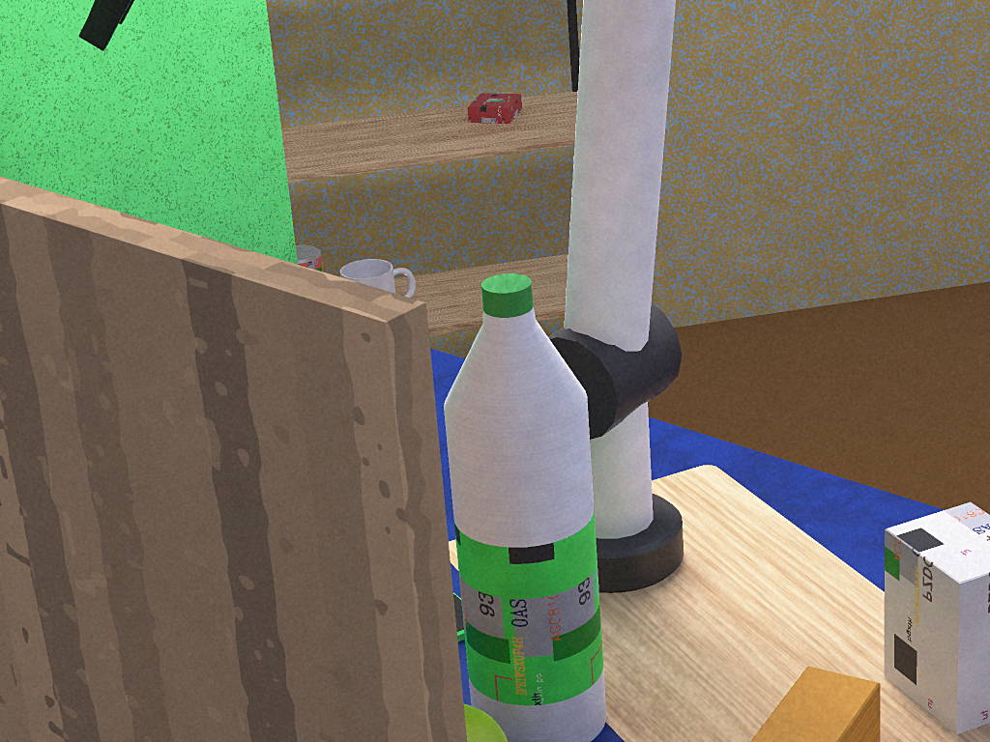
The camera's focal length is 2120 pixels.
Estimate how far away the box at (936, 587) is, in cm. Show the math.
Real span ≈ 13.1 cm
Edges: (936, 513), (936, 718)
Apparent span = 718 - 513 = 205 px
Depth = focal length × real span / apparent span = 2120 × 13.1 / 205 = 135.5 cm
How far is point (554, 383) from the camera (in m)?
1.27
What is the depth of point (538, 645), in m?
1.32
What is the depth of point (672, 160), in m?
3.84
